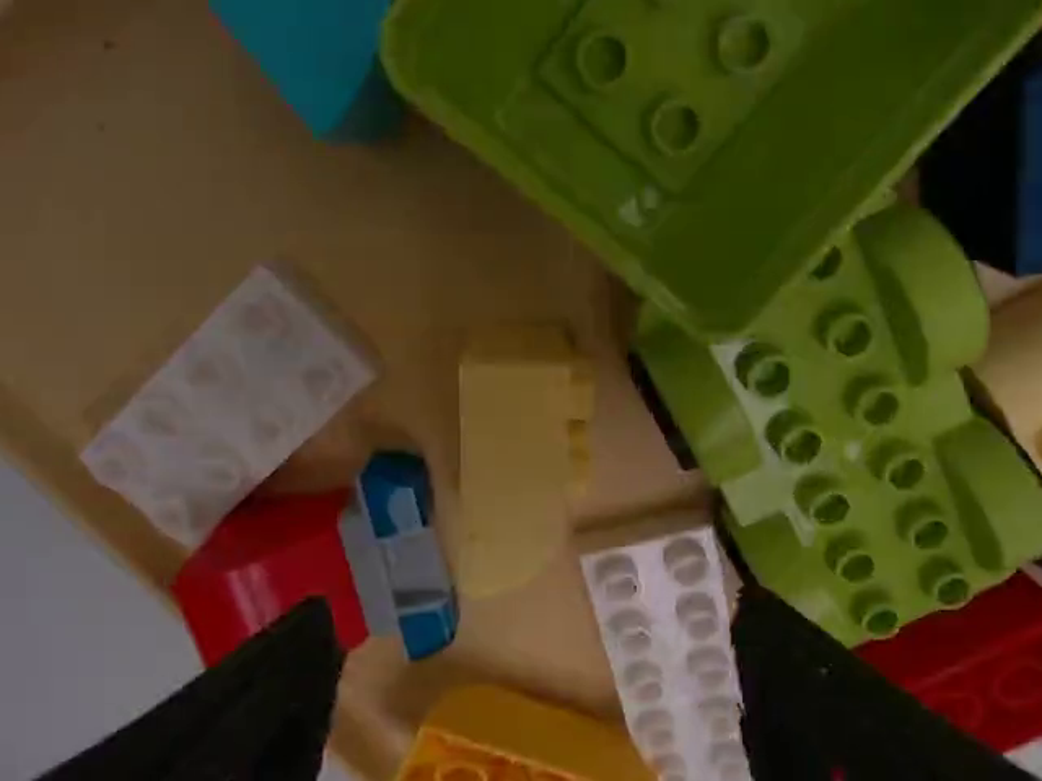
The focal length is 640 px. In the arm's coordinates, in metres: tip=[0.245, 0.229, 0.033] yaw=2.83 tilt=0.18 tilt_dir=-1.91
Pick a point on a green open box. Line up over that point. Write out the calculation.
Green open box: pixel (669, 148)
Going straight down, the gripper lands at: (537, 535)
Gap right in the image: about 0.024 m
Gap up in the image: about 0.070 m
Image right, in the arm's axes = (cos(yaw), sin(yaw)) = (cos(2.83), sin(2.83)) = (-0.952, 0.307)
Image up, in the arm's axes = (-sin(yaw), cos(yaw)) = (-0.307, -0.952)
Move = gap right * image right + gap up * image up = 0.024 * (-0.952, 0.307) + 0.070 * (-0.307, -0.952) = (-0.044, -0.059) m
Goal = tip + move = (0.245, 0.229) + (-0.044, -0.059) = (0.201, 0.170) m
Distance to move = sqrt((-0.044)^2 + (-0.059)^2) = 0.074 m
Already lined up (within 0.02 m)? 0.074 >= 0.02, so no
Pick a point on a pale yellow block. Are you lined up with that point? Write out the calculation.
Pale yellow block: pixel (512, 466)
Going straight down, the gripper lands at: (537, 535)
Gap right in the image: about -0.005 m
Gap up in the image: about 0.014 m
Image right, in the arm's axes = (cos(yaw), sin(yaw)) = (cos(2.83), sin(2.83)) = (-0.952, 0.307)
Image up, in the arm's axes = (-sin(yaw), cos(yaw)) = (-0.307, -0.952)
Move = gap right * image right + gap up * image up = -0.005 * (-0.952, 0.307) + 0.014 * (-0.307, -0.952) = (0.000, -0.015) m
Goal = tip + move = (0.245, 0.229) + (0.000, -0.015) = (0.245, 0.214) m
Distance to move = sqrt(0.000^2 + (-0.015)^2) = 0.015 m
Lined up (within 0.02 m)? 0.015 < 0.02, so yes
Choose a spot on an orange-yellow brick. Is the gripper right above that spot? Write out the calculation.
Orange-yellow brick: pixel (489, 752)
Going straight down, the gripper lands at: (537, 535)
Gap right in the image: about -0.012 m
Gap up in the image: about -0.066 m
Image right, in the arm's axes = (cos(yaw), sin(yaw)) = (cos(2.83), sin(2.83)) = (-0.952, 0.307)
Image up, in the arm's axes = (-sin(yaw), cos(yaw)) = (-0.307, -0.952)
Move = gap right * image right + gap up * image up = -0.012 * (-0.952, 0.307) + (-0.066) * (-0.307, -0.952) = (0.032, 0.059) m
Goal = tip + move = (0.245, 0.229) + (0.032, 0.059) = (0.277, 0.288) m
Distance to move = sqrt(0.032^2 + 0.059^2) = 0.067 m
Lined up (within 0.02 m)? 0.067 >= 0.02, so no
